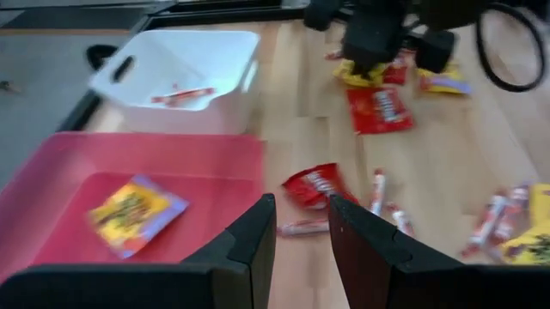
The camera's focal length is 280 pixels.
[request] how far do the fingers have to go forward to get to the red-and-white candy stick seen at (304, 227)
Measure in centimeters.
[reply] 14.1 cm
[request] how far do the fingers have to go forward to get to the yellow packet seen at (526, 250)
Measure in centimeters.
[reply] 10.0 cm
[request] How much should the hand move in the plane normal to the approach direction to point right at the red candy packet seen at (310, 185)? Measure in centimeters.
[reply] 2.4 cm to the right, 7.4 cm down
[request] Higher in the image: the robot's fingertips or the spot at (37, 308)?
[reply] the robot's fingertips
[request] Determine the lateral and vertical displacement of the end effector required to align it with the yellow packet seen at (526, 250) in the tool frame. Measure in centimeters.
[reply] 20.4 cm to the right, 10.1 cm down
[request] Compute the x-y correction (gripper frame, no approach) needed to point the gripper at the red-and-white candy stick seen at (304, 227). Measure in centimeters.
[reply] 1.6 cm to the right, 10.6 cm down
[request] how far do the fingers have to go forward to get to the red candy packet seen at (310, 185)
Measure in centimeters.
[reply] 17.1 cm
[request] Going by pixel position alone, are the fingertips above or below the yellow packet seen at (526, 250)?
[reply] above
